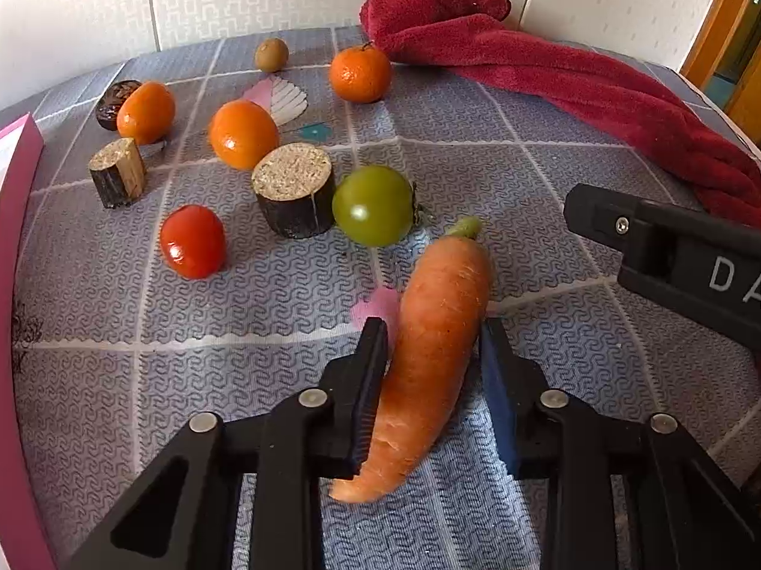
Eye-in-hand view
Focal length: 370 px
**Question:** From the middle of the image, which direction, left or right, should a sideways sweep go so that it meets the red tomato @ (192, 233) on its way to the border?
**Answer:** left

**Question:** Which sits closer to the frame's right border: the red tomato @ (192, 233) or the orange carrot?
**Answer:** the orange carrot

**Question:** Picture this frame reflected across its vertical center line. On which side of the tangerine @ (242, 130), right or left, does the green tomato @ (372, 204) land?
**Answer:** left

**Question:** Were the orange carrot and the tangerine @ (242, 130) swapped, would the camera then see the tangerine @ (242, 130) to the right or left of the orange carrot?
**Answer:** right

